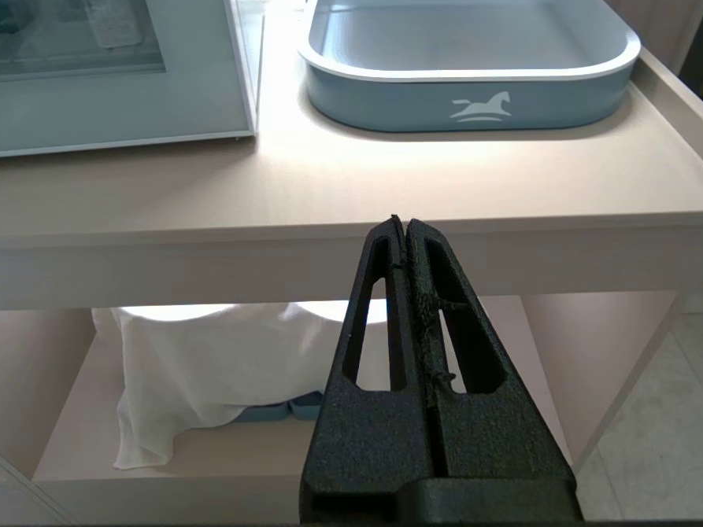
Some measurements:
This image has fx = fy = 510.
depth of point column 660, row 268
Reply in plain English. Measured from the camera, point column 660, row 268 is 45.1 centimeters away.
depth of point column 192, row 298
Reply in plain English. Measured from the camera, point column 192, row 298 is 46.7 centimeters away.
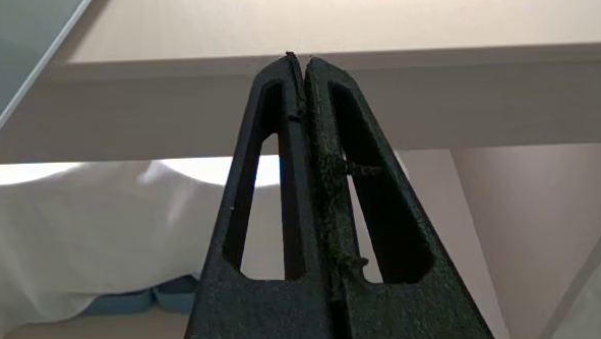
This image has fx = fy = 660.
depth of point column 493, row 201
Reply in plain English. Measured from the camera, point column 493, row 201 is 84.4 centimeters away.
depth of point column 549, row 119
Reply in plain English. Measured from the camera, point column 549, row 119 is 47.0 centimeters away.
